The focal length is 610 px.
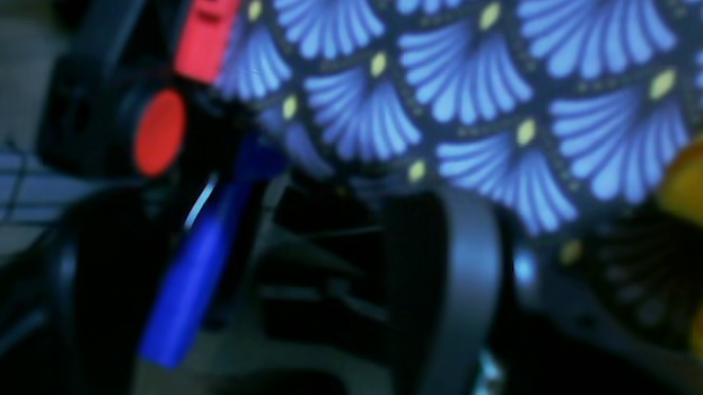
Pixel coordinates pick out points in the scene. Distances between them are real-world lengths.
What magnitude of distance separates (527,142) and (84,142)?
103 mm

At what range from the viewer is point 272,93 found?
170 mm

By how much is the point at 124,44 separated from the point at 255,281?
0.887 metres

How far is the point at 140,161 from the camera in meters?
0.148

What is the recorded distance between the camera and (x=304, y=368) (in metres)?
0.984

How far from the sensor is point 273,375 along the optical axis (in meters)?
0.996

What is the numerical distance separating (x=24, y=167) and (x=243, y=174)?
33.1 centimetres

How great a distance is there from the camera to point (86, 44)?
138 mm

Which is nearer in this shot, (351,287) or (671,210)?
(671,210)

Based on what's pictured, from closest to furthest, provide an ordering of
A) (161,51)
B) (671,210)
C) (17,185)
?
(671,210), (161,51), (17,185)

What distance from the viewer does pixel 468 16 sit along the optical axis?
0.156 metres

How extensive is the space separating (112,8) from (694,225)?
5.32 inches

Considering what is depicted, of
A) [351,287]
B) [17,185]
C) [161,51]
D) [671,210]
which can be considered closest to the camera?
[671,210]

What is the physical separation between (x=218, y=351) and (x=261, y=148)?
0.867m

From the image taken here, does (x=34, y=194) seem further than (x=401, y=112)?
Yes

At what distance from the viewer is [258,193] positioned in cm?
25.8

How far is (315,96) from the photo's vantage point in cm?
16.6

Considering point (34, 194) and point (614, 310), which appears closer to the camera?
point (614, 310)

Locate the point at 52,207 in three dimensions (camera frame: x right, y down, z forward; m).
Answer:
(-0.257, 0.007, 0.500)

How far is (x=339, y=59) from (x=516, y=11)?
43 millimetres

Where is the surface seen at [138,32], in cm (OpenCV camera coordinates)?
(-5.1, -3.9, 14.5)

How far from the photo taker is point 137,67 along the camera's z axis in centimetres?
14.9

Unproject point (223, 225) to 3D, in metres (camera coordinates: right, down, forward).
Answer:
(-0.051, 0.011, 0.240)
